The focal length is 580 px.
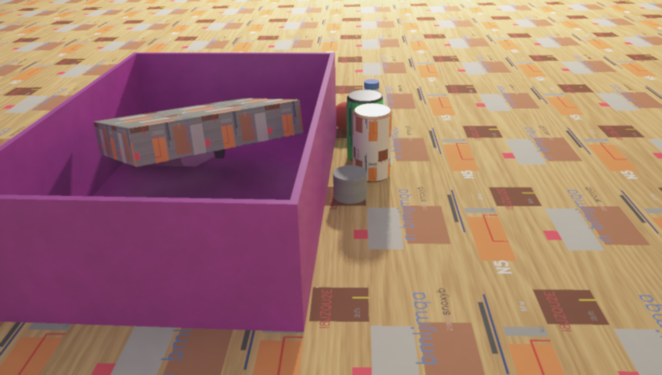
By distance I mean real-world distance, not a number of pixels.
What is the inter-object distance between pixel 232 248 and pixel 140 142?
0.26m

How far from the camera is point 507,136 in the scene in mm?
1177

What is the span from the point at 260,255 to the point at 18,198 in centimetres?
26.3

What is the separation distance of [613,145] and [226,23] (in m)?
1.50

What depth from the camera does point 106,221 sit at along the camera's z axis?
62.3 cm

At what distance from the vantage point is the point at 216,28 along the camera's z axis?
82.95 inches

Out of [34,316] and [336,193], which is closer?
[34,316]

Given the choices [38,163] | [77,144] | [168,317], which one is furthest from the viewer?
[77,144]

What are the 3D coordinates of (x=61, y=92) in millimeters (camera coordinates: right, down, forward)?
(-687, -241, 1482)

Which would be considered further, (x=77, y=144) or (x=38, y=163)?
(x=77, y=144)

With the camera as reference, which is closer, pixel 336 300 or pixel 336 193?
pixel 336 300

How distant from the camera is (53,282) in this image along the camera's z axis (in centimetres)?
66.8

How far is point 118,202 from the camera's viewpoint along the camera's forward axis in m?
0.61

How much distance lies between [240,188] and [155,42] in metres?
1.15

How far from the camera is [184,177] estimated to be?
1.03 metres

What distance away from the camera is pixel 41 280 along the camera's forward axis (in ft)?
2.19

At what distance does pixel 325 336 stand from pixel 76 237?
297 mm

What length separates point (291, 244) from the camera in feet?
2.04

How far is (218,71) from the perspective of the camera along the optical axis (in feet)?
3.78

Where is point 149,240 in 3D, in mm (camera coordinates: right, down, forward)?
(-197, 57, 631)

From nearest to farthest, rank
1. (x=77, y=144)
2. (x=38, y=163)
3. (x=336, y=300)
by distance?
(x=336, y=300) → (x=38, y=163) → (x=77, y=144)

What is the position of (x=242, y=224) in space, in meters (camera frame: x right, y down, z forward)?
(-0.093, 0.039, 0.613)

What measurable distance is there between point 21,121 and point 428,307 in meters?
1.05
